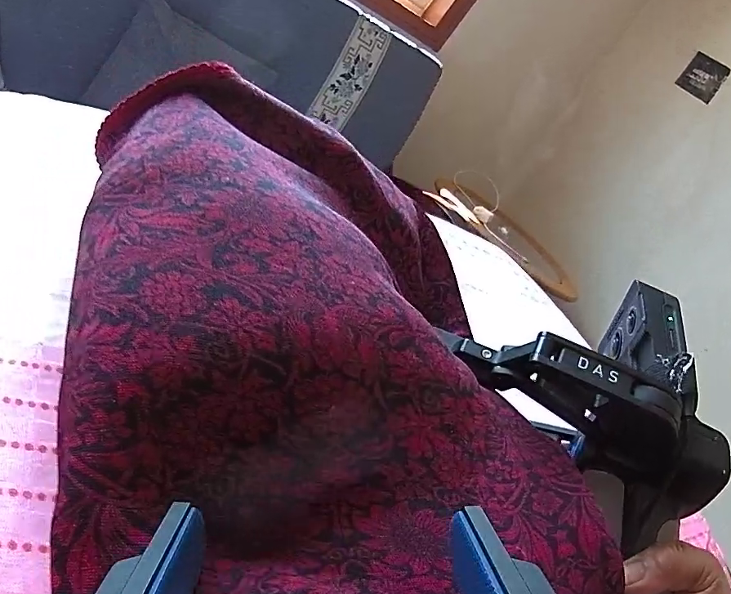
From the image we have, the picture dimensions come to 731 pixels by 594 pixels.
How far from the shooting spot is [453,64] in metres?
1.548

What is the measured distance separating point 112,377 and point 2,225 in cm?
18.9

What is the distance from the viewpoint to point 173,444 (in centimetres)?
12.5

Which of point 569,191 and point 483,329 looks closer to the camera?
point 483,329

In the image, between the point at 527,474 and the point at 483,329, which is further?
the point at 483,329

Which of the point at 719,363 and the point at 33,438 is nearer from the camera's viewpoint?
the point at 33,438

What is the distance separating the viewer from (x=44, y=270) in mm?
229

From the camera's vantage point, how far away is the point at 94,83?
3.070ft

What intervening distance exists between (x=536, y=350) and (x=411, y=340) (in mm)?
51

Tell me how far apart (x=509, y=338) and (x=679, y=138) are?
147.2 centimetres

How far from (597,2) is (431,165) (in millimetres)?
984

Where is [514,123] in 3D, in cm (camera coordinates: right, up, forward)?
(56.0, 65.8, 175.5)

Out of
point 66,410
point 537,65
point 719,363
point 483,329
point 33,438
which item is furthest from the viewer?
point 537,65

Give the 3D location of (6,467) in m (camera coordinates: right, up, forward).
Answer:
(-0.130, -0.057, 0.141)

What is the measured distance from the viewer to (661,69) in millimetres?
1533

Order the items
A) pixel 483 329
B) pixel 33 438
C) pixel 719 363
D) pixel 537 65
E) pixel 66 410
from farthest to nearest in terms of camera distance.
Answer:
pixel 537 65 → pixel 719 363 → pixel 483 329 → pixel 33 438 → pixel 66 410

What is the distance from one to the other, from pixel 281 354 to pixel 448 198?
4.313 feet

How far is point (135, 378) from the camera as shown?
0.414ft

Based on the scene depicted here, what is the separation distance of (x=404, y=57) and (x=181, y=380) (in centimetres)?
136.8

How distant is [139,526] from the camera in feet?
0.354

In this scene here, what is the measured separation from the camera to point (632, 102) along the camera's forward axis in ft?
5.233

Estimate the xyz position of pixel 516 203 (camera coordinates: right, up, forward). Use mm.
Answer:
(579, 372, 1860)

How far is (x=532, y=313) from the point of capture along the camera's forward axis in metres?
0.651
